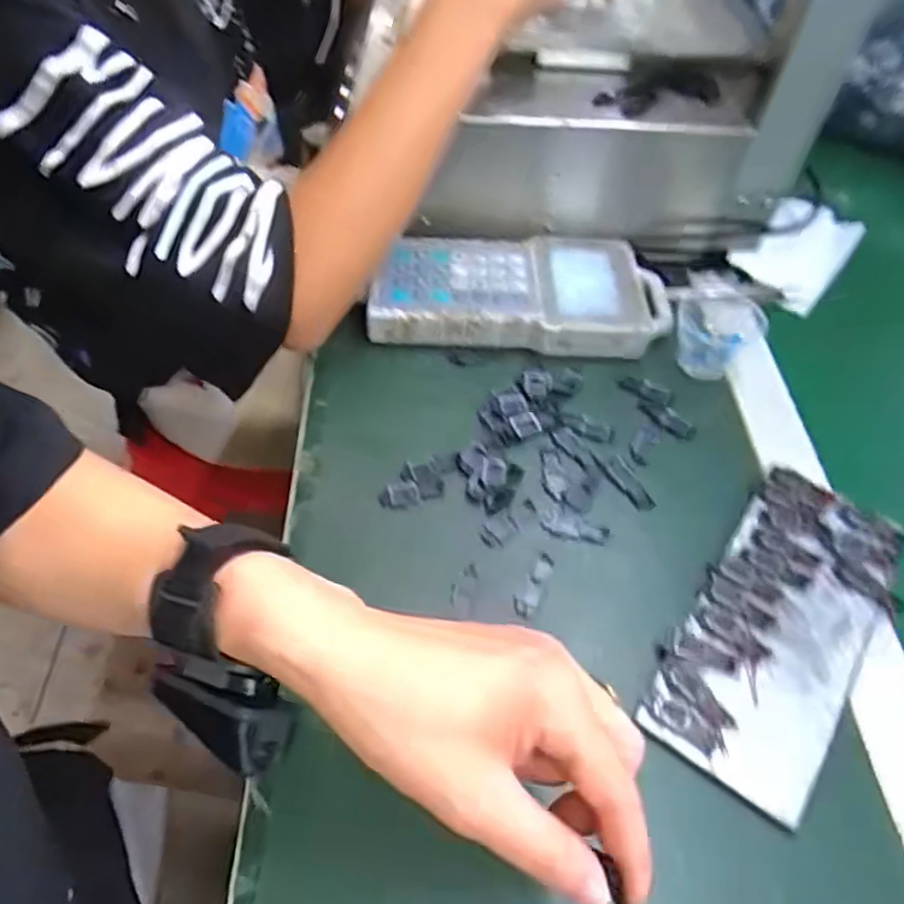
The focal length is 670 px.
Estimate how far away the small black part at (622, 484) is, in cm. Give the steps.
Endpoints: (593, 451), (651, 509)
Real size ~ 5.2 cm
Size in pixels = sqrt((651 - 593)**2 + (509 - 451)**2) = 82 px
Depth = focal length * real size / size in pixels = 670 * 5.2 / 82 = 42.5 cm
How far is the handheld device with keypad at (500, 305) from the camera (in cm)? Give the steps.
Endpoints: (368, 292), (669, 301)
Real size ~ 23.1 cm
Size in pixels = sqrt((669 - 368)**2 + (301 - 292)**2) = 301 px
Depth = focal length * real size / size in pixels = 670 * 23.1 / 301 = 51.4 cm
